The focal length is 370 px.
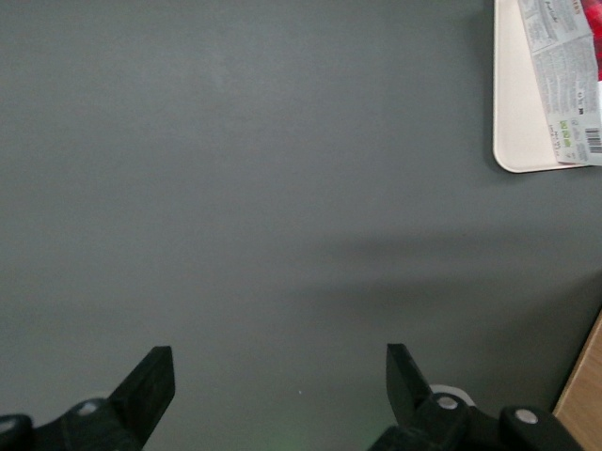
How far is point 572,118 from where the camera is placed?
0.45m

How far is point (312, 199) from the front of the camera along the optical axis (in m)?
0.50

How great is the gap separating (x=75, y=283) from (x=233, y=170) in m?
0.30

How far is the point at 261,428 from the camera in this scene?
59.1 cm

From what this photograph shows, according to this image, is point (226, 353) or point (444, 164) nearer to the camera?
point (444, 164)

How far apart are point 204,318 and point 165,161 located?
0.24m

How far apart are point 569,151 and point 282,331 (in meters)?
0.46

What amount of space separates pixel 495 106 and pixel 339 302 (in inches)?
13.16

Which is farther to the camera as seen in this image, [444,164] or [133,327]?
[133,327]

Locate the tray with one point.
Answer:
(513, 113)

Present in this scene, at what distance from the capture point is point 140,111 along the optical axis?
1.570 feet

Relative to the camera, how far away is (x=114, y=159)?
0.49 meters

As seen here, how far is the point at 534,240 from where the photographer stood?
50.4 cm

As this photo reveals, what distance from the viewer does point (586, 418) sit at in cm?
49.9

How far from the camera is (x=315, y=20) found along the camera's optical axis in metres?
0.45

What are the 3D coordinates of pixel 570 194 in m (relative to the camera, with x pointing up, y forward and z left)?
(0.049, 0.487, -0.359)

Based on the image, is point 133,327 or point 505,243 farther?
point 133,327

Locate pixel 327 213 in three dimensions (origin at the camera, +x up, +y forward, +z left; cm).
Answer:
(2.3, 50.4, -3.3)
